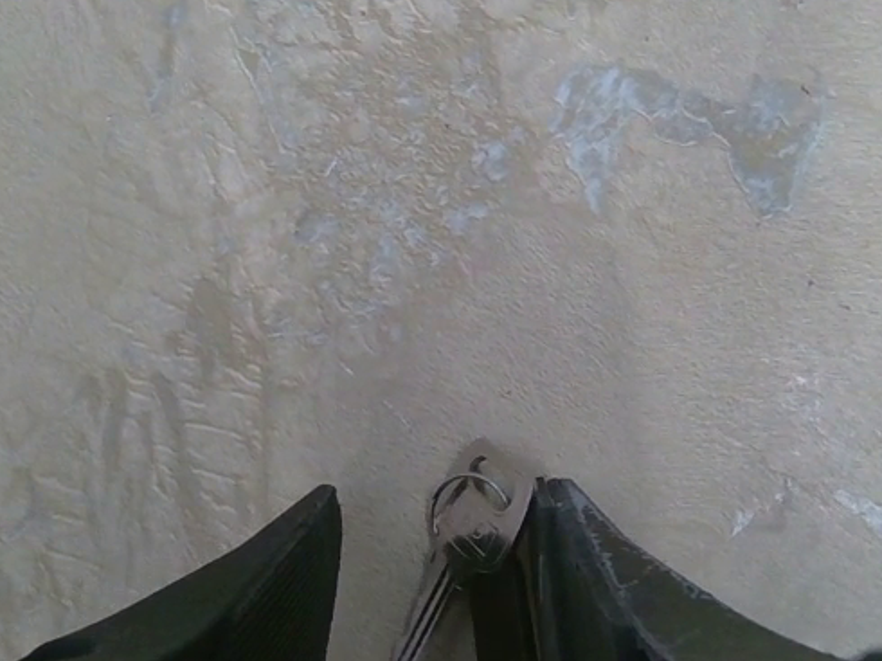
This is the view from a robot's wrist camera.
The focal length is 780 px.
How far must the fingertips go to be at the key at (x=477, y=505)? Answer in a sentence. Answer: The straight-line distance between the gripper tips and the key at (x=477, y=505) is 7 millimetres.
